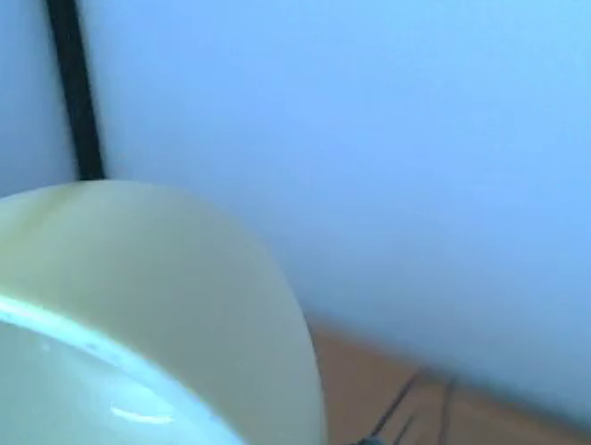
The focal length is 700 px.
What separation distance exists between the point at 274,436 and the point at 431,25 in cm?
54.9

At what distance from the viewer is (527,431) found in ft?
2.177

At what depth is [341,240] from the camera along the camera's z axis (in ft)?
2.408

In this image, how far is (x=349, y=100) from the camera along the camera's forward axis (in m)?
0.656

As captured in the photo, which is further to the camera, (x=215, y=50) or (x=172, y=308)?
(x=215, y=50)

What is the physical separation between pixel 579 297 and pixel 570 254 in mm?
42

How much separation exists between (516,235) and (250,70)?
304 millimetres

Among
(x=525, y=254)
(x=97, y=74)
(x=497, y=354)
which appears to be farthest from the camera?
(x=97, y=74)

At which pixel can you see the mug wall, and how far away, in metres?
(86, 338), 0.067 metres

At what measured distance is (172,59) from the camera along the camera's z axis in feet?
2.488

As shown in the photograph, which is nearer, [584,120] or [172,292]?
[172,292]

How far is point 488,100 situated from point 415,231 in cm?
15.4

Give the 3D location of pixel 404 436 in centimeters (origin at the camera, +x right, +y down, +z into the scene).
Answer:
(10.4, 20.4, 66.2)

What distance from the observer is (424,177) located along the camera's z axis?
2.121 ft

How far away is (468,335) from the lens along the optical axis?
695 millimetres

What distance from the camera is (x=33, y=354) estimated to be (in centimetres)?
14.0

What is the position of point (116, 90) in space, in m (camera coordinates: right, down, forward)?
(-0.211, -0.156, 0.828)

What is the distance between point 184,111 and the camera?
78.1 cm
